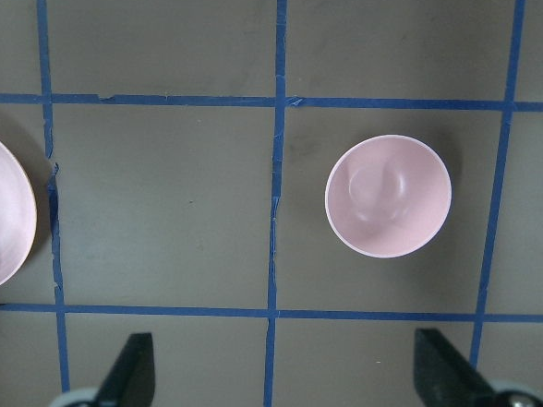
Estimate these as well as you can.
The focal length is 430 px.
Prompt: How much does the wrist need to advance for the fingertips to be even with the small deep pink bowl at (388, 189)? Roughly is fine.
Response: About 30 cm.

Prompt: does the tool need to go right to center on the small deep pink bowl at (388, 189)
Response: Yes.

